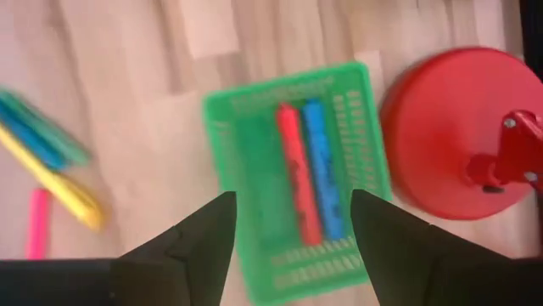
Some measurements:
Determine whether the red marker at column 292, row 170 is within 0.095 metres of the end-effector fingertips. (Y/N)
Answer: N.
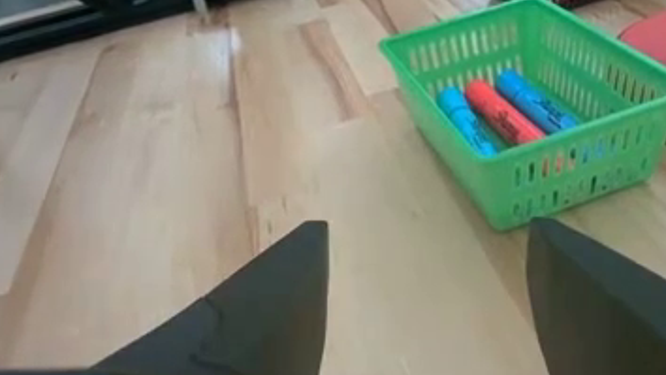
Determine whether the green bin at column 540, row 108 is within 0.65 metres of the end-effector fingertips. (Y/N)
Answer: Y.
